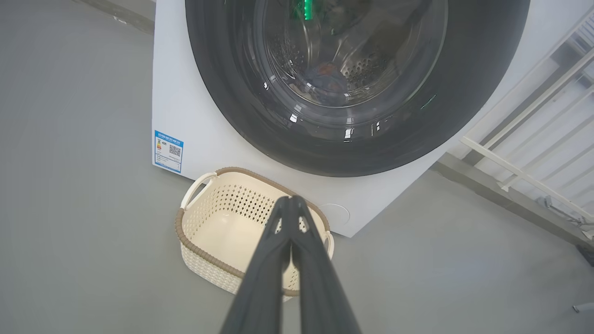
Prompt: Along the viewing direction, how far away is the point at column 255, row 55? Reply in plain English.
Response: Roughly 37 cm.

Prompt: Is the point at column 478, row 303 nearer the camera than the point at column 388, row 302 is? Reply YES or NO.
Response: NO.

Prompt: Estimate how far from the lens the point at column 446, row 233 is. Reply in plain English.
Response: Roughly 91 cm from the viewpoint.

Prompt: What's the range from the camera to the point at column 141, row 105? Reply in plain English.
Response: It's 67 cm away.

Prompt: From this vantage point, how far off is the point at column 218, row 124? Reply in plain English.
Response: I'd estimate 45 cm.

Prompt: How far into the scene is the point at column 510, row 28, counting from the camera? Reply in plain English.
Response: It's about 27 cm away.

Prompt: What is the true 3D distance from the point at column 510, row 28 to the point at column 478, row 303? Reply in plain English.
Response: ~82 cm

